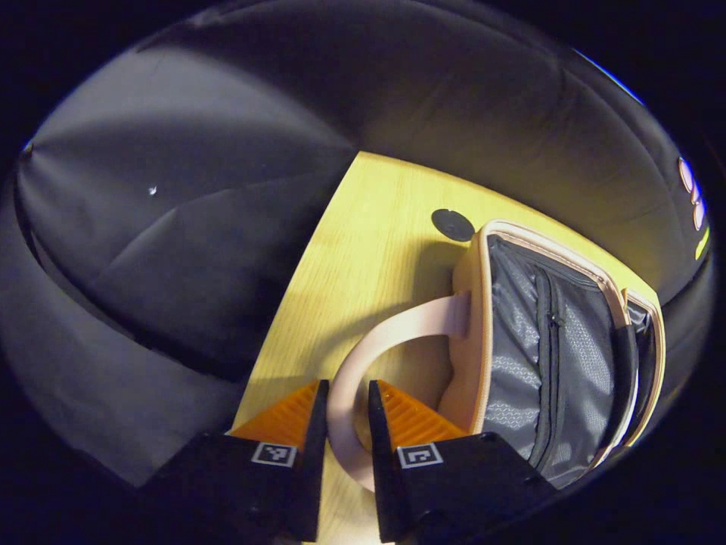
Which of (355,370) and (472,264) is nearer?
(355,370)

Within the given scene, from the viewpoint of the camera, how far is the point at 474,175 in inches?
11.94

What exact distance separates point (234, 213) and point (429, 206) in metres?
0.253

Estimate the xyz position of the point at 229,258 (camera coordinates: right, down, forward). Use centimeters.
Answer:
(-16.2, -2.0, 26.2)

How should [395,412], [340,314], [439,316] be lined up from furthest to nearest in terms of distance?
[340,314]
[439,316]
[395,412]

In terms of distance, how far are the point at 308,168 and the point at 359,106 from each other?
11.9 centimetres

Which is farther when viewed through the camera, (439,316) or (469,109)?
(469,109)

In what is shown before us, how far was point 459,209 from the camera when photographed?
28.2cm

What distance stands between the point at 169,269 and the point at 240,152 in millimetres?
190

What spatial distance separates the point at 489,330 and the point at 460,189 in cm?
26.0

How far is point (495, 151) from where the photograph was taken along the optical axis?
0.242 metres

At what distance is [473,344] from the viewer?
0.126m

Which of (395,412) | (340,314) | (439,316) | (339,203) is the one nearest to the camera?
(395,412)

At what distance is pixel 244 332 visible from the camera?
0.219 metres

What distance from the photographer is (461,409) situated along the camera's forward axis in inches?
4.15

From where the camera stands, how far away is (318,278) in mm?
201

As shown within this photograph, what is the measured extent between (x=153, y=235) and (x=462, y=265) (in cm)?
37.9

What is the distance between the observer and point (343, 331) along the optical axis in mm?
179

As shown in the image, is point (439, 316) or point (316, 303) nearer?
point (439, 316)

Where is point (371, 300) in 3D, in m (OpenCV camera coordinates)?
(0.007, 0.026, 0.198)

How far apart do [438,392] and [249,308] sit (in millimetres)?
204

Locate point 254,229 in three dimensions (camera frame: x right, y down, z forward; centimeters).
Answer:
(-13.8, -6.3, 28.3)

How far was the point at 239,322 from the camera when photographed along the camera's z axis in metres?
0.224
